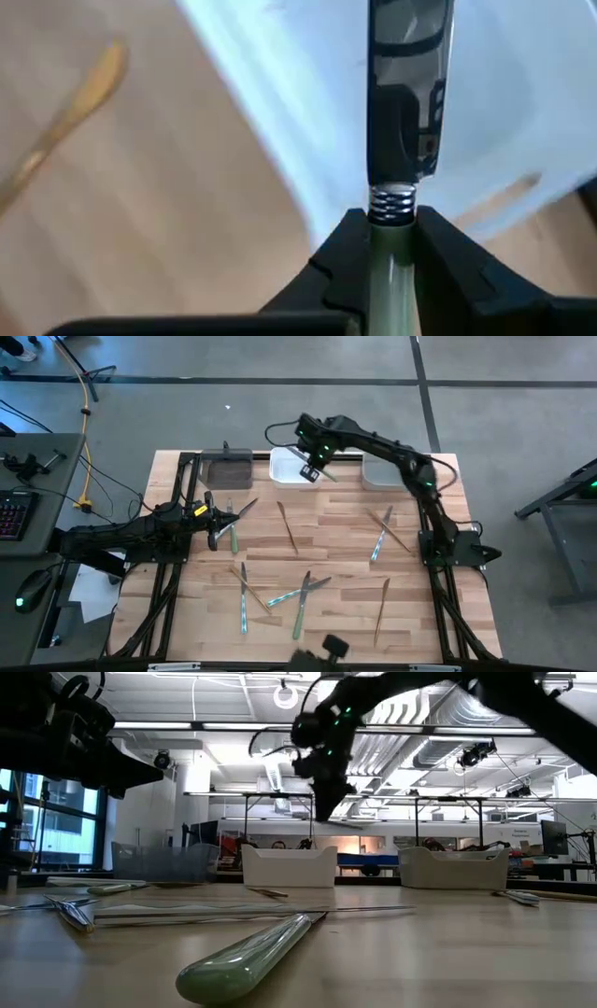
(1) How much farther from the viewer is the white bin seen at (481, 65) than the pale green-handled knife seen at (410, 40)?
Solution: approximately 0.133 m
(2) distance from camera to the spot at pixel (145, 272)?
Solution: approximately 0.254 m
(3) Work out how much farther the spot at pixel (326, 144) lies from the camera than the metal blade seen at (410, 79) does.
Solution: approximately 0.148 m
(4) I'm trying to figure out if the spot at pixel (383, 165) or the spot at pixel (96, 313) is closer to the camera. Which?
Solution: the spot at pixel (383, 165)
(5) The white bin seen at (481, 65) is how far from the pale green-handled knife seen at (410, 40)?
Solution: approximately 0.156 m
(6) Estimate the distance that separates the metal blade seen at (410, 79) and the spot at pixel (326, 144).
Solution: approximately 0.149 m
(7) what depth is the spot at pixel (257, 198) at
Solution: approximately 0.243 m
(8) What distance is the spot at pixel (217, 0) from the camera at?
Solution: approximately 0.229 m
